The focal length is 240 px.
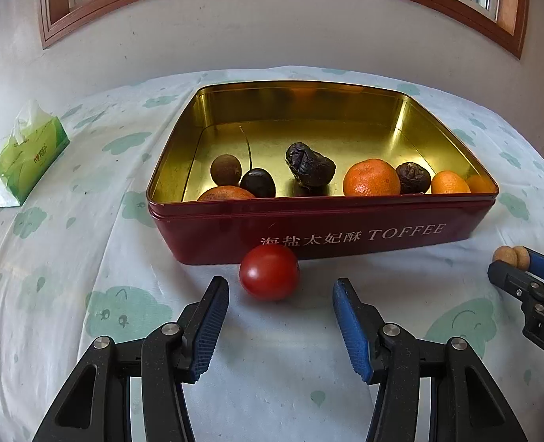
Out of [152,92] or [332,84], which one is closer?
[332,84]

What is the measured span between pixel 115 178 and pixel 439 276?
28.6 cm

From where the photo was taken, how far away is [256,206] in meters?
0.110

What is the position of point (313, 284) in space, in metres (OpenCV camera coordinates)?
(0.024, 0.037, 0.135)

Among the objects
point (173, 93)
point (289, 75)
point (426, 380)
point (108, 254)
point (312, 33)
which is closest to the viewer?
point (426, 380)

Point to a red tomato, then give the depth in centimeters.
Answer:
(269,278), 11.3 centimeters

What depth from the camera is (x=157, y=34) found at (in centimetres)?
42.6

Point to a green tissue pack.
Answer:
(26,157)

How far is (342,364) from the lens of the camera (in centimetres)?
10.4

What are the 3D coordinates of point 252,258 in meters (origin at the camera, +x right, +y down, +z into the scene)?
(-0.010, 0.018, 0.118)

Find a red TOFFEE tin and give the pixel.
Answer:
(357, 236)

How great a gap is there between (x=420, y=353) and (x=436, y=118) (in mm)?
223

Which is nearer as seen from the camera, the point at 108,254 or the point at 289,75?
the point at 108,254

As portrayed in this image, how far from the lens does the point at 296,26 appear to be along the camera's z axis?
1.423 ft

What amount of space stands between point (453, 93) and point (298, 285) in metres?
0.775

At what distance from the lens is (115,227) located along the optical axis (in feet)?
0.529

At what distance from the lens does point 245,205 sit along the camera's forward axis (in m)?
0.109

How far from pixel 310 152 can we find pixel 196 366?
15.0cm

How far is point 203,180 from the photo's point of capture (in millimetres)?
193

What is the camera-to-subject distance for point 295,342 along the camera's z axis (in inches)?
4.46
